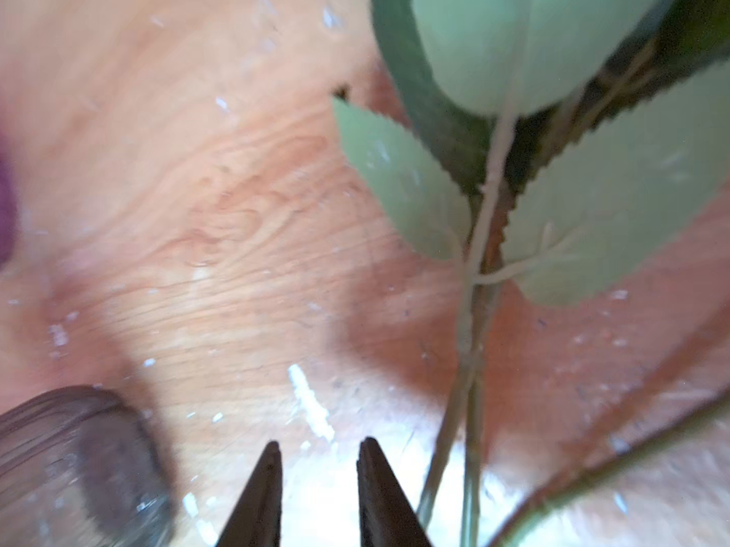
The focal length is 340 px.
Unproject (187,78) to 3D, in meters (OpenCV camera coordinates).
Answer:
(-0.075, -0.077, 0.133)

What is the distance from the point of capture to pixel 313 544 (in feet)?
0.445

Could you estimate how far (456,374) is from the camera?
110 millimetres

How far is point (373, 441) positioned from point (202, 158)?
11.9cm

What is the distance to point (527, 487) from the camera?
0.106m

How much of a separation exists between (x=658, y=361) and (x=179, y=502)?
19.7 centimetres

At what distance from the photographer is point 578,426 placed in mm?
100

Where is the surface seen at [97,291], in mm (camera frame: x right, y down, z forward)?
(-146, 9, 170)

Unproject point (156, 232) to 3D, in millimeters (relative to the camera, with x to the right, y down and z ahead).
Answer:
(-98, -18, 149)

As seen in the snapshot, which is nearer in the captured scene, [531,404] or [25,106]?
[531,404]

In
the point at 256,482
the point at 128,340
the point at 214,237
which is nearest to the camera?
the point at 256,482

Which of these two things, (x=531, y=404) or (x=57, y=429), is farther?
(x=57, y=429)

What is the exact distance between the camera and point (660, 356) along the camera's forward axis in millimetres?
93

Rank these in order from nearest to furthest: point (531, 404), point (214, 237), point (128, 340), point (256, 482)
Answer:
point (256, 482)
point (531, 404)
point (214, 237)
point (128, 340)

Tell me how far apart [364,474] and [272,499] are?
22mm

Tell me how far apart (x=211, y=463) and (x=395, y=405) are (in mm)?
96

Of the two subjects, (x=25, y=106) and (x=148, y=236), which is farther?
(x=25, y=106)

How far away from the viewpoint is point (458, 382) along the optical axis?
0.360ft

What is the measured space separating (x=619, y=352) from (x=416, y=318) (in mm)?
50

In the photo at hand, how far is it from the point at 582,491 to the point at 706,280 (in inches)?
2.28

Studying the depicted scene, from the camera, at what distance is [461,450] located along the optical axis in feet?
0.367

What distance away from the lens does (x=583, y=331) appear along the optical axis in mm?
98

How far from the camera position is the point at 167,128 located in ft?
0.459
